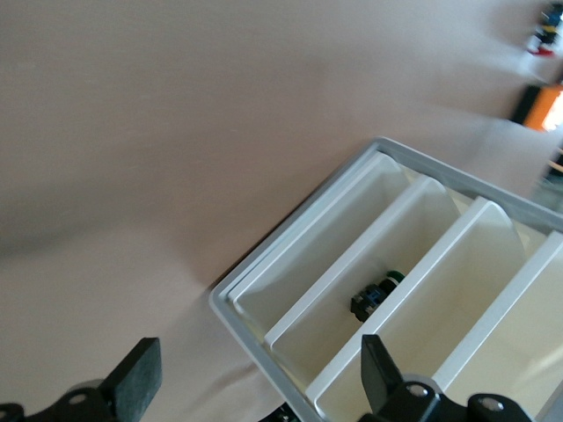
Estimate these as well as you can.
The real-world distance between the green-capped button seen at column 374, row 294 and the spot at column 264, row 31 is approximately 32.8 centimeters.
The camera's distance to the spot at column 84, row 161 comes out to 22.5 centimeters.
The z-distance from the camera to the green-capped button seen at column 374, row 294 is 43.5 centimeters.
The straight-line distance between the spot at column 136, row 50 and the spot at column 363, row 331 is 27.8 centimeters.
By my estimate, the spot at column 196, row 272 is 34.9 centimeters from the camera.
